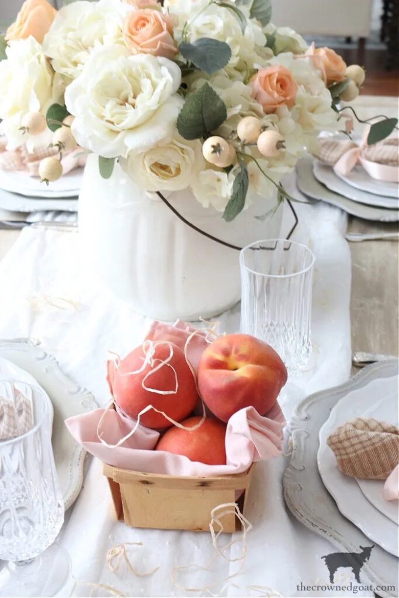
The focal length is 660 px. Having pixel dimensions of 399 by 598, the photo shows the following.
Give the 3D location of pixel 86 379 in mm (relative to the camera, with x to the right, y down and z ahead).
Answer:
(-143, 102, 828)

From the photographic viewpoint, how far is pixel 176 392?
0.61m

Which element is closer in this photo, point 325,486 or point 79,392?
point 325,486

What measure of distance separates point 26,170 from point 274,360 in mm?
826

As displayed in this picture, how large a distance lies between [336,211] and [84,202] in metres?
0.54

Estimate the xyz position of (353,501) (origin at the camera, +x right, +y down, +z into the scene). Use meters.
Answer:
(0.15, 0.19, 0.63)

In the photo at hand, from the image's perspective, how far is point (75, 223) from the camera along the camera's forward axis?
119 centimetres

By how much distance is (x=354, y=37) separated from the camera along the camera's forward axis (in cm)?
417

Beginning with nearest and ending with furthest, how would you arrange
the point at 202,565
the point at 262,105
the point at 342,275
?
the point at 202,565
the point at 262,105
the point at 342,275

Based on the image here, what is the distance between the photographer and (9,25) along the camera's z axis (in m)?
0.86

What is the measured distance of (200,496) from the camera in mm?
588

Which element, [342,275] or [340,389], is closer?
[340,389]

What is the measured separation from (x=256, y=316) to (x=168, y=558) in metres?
0.29

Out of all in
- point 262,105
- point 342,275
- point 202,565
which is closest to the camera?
point 202,565

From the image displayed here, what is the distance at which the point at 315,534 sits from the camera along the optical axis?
62 centimetres

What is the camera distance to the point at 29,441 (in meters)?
0.54

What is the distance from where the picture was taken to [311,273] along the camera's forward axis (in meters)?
0.75

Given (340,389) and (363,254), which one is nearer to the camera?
(340,389)

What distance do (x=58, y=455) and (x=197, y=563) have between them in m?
0.19

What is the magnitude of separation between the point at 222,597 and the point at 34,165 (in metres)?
0.92

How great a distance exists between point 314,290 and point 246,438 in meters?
0.50

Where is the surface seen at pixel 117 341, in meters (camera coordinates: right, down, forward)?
(-0.11, 0.06, 0.91)

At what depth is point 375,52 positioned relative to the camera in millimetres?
3979
